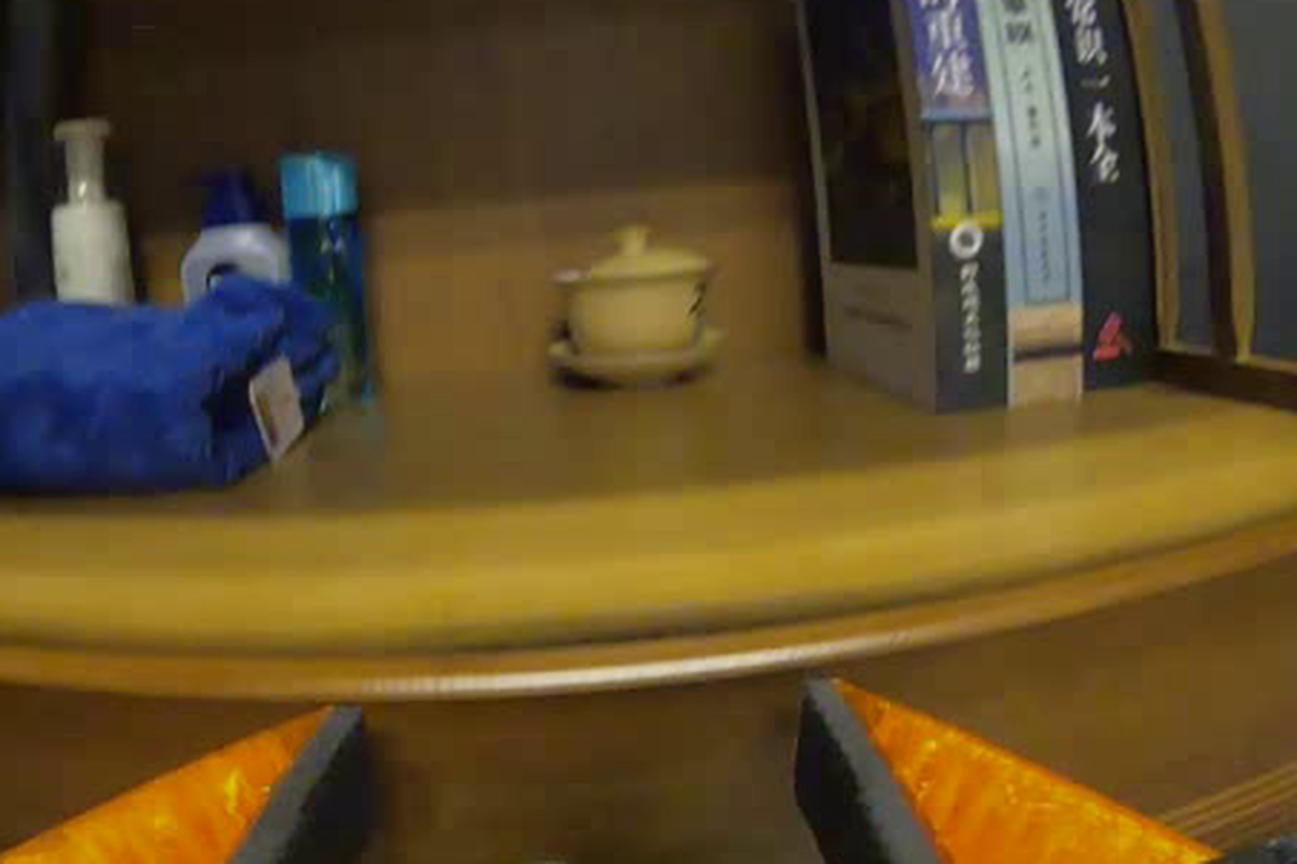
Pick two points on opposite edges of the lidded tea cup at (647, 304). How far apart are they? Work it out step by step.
Physical size ~ 7.1 cm
Endpoints: (560, 311), (706, 300)
Apparent size = sqrt((706 - 560)**2 + (311 - 300)**2) = 146 px
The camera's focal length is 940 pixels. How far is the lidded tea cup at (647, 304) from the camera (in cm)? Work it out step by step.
Distance = focal length * physical size / apparent size = 940 * 7.1 / 146 = 45.7 cm
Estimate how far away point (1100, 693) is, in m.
0.160
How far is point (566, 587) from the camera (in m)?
0.197
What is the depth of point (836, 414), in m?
0.350
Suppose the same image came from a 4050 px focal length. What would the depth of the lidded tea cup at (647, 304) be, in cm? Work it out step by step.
Distance = focal length * physical size / apparent size = 4050 * 7.1 / 146 = 197.0 cm
